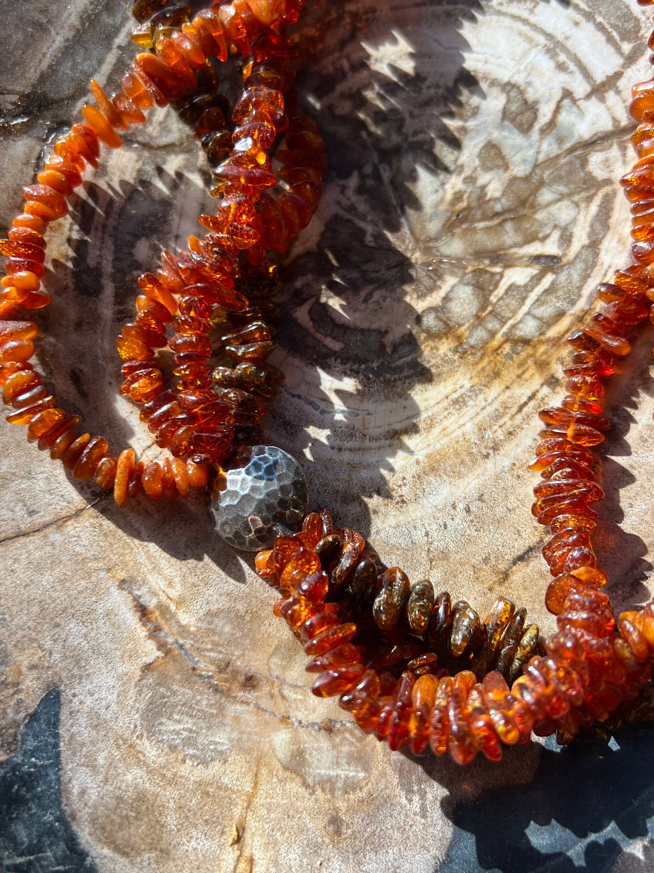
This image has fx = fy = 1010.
Seen from the camera, the orange amber bead @ (123, 477) lies at a depth of 7.4 inches.
The depth of the amber bead @ (460, 724) is 6.5 inches.
The straight-line distance between the orange amber bead @ (123, 477) and the amber bead @ (460, 724) is 3.0 inches.
Measured point to point, the hammered silver bead @ (258, 498) and the surface at (284, 311) are 1.6 inches apart.
Measured from the camera, the hammered silver bead @ (258, 498) is 7.3 inches away.
From the lens, the surface at (442, 535) is about 7.5 inches away.
